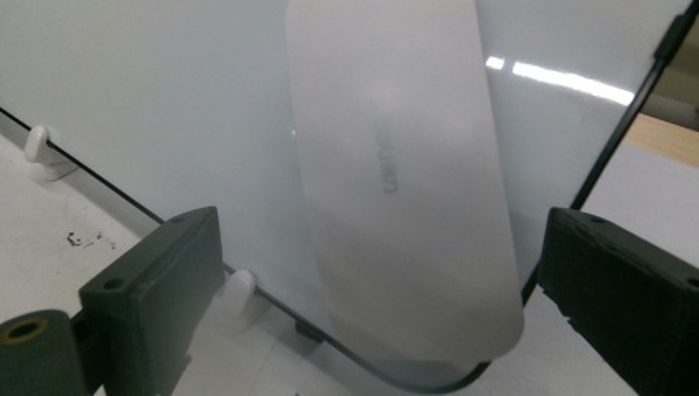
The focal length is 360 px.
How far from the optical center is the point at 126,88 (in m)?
0.186

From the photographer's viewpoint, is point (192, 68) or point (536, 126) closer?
point (536, 126)

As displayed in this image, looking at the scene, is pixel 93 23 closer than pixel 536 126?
No

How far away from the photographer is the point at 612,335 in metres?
0.068

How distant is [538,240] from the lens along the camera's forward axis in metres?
0.118

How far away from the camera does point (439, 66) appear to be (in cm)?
11.4

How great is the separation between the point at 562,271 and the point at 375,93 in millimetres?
75

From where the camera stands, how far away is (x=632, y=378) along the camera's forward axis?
0.063 meters

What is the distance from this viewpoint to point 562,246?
3.27 inches

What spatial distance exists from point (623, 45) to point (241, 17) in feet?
0.466

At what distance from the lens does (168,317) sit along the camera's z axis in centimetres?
6.3

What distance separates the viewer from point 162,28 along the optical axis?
17.4cm

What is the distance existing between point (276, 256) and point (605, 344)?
12.0 centimetres

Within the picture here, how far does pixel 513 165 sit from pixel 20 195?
0.280 m

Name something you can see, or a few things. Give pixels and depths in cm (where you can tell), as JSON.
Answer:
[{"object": "pale grey oblong eraser", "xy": [396, 183]}, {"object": "white whiteboard", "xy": [124, 84], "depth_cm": 18.7}]

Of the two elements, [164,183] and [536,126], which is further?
[164,183]

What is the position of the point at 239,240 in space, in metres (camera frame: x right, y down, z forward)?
(-0.050, 0.019, 0.164)

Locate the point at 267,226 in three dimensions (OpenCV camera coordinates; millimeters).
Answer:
(-35, 13, 157)
